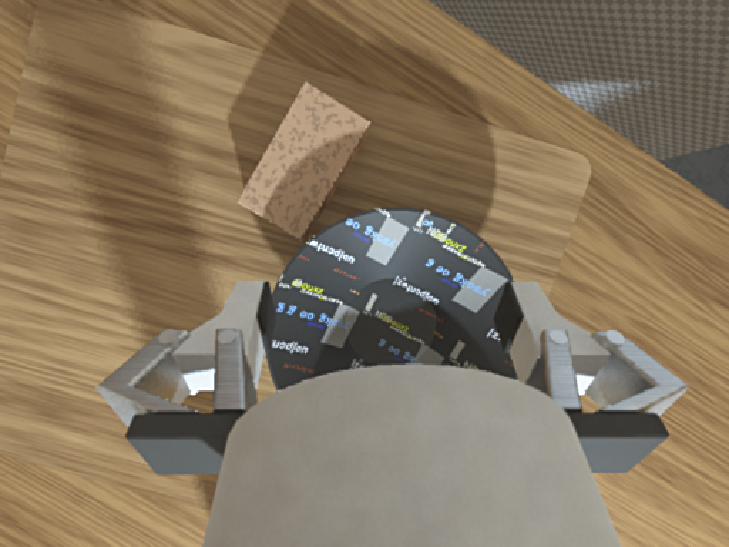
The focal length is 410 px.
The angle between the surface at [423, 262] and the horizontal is 44°.
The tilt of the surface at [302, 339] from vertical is 46°.
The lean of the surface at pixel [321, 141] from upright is 90°.
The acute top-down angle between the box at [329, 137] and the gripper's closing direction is 59°.
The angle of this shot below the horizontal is 84°.
